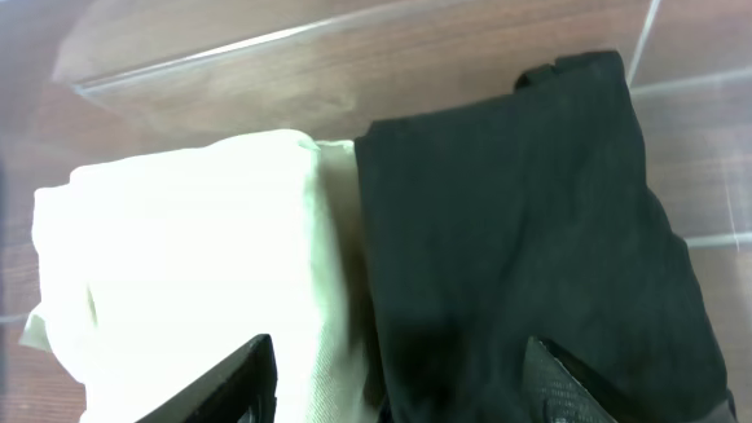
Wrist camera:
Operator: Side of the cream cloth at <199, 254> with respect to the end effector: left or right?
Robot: The answer is left.
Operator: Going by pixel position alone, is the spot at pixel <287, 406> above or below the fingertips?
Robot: In the 2D image, the spot at pixel <287, 406> is below the fingertips.
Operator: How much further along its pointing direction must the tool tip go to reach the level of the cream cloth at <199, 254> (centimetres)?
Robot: Approx. 5.3cm.
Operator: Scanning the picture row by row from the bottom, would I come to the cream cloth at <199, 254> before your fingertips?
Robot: No.
